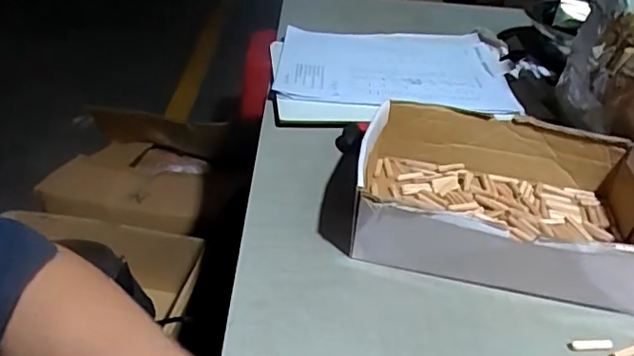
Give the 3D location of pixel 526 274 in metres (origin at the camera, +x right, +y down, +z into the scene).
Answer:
(0.150, 0.069, 0.383)

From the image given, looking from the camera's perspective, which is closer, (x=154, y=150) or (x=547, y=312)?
(x=547, y=312)

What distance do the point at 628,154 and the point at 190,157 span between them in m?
1.042

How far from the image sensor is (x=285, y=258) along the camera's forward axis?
41.7 cm

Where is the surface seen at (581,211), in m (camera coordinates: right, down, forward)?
(0.231, 0.029, 0.466)

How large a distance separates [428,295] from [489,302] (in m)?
0.044

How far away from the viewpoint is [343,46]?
767mm

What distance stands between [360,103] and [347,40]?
0.674ft

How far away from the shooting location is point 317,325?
368 millimetres

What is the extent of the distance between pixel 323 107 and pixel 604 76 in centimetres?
27.9

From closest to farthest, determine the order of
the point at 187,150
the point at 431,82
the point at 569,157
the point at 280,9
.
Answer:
the point at 569,157
the point at 431,82
the point at 280,9
the point at 187,150

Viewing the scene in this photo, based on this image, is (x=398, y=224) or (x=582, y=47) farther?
(x=582, y=47)

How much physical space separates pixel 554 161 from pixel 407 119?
142 millimetres

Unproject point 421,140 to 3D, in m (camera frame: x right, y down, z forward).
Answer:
(0.099, -0.035, 0.509)

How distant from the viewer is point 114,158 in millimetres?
1304

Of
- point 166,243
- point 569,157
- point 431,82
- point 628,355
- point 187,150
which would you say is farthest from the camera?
point 187,150

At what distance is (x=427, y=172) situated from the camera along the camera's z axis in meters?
0.502

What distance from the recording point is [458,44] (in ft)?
2.375

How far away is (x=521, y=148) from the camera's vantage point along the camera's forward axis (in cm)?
49.6

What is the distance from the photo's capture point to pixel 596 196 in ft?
1.598

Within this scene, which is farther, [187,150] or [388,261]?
[187,150]

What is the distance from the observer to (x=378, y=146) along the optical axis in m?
0.517

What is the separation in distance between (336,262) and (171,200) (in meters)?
0.735
